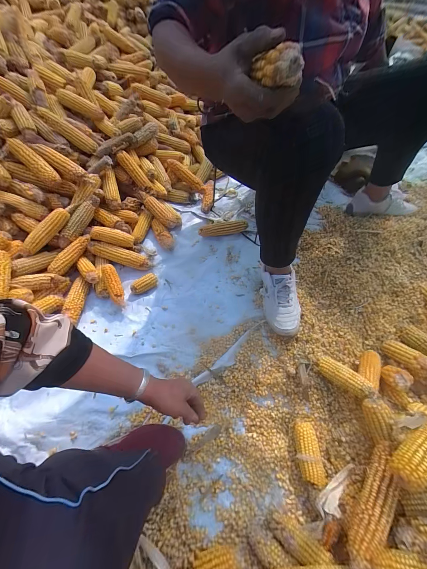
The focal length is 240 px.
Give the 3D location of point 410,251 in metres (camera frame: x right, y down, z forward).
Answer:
(0.651, -0.111, 0.808)

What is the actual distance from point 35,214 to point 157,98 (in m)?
0.740

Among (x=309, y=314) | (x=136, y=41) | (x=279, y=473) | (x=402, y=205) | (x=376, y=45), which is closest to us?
(x=279, y=473)

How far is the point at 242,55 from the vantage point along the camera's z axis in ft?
1.039

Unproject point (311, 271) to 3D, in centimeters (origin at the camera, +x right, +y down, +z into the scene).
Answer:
(32.2, -4.2, 80.0)

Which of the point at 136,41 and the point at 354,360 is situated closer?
the point at 354,360

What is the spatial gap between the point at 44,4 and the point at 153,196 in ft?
3.295

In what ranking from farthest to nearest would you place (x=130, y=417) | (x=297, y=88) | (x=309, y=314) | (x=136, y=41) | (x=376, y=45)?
(x=136, y=41) → (x=376, y=45) → (x=309, y=314) → (x=130, y=417) → (x=297, y=88)

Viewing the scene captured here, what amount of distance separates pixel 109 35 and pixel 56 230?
3.267 ft

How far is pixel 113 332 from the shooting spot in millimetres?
725

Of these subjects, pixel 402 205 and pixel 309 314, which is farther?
pixel 402 205

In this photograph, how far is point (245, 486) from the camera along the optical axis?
54.1cm

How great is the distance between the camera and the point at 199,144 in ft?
3.680

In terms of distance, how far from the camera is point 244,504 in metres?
0.524

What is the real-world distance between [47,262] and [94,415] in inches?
18.42

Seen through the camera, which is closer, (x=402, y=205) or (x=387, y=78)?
(x=387, y=78)

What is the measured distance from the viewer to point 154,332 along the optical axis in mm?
735

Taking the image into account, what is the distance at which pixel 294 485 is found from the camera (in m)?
0.533

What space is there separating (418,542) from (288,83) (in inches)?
26.53

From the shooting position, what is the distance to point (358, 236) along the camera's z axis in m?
0.835

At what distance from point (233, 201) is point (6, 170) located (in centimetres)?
76.1

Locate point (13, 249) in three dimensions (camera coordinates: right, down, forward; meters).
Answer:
(-0.583, -0.101, 0.713)

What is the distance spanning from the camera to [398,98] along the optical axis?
667 mm
